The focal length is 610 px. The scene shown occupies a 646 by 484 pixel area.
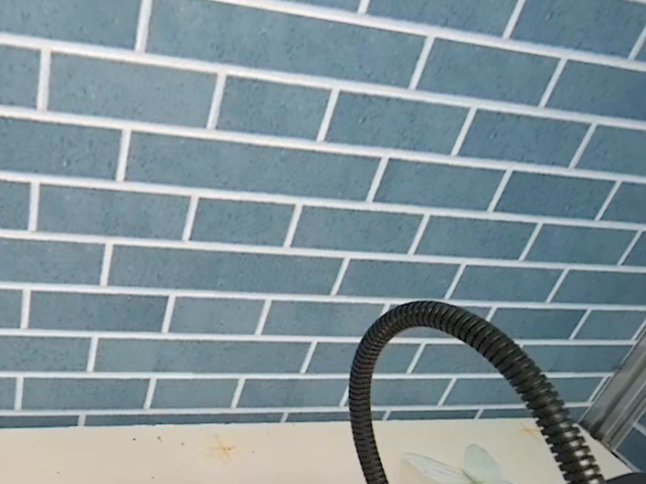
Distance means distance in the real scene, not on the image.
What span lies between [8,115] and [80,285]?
0.448 feet

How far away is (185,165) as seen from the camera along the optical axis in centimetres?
48.1

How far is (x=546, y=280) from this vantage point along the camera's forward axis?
0.728 m

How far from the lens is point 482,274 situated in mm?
682

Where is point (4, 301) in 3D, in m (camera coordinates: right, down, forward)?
(-0.246, 0.037, 0.444)

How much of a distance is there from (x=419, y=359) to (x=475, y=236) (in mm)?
126

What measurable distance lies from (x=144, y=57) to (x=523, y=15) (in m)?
0.290

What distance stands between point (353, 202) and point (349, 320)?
0.114m

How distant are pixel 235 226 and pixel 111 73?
15.5 centimetres

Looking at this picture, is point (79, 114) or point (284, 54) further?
point (284, 54)

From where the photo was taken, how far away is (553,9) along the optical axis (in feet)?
1.924

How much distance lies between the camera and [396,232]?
608 mm

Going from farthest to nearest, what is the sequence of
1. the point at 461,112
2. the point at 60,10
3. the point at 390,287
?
1. the point at 390,287
2. the point at 461,112
3. the point at 60,10

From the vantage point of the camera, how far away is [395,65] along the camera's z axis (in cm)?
53.8

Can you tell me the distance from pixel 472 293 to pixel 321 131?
0.821ft

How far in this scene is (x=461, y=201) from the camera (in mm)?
628

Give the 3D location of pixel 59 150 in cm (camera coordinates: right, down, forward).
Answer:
(-18.3, -6.5, 42.6)

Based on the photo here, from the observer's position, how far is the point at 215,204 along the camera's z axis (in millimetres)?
506

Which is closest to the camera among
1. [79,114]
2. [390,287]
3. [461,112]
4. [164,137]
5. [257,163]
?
[79,114]

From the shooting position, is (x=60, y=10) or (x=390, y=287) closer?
(x=60, y=10)

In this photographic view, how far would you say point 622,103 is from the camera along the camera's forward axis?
2.182 feet

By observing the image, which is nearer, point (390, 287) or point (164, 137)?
point (164, 137)

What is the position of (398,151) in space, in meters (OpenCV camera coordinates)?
(0.051, -0.062, 0.572)
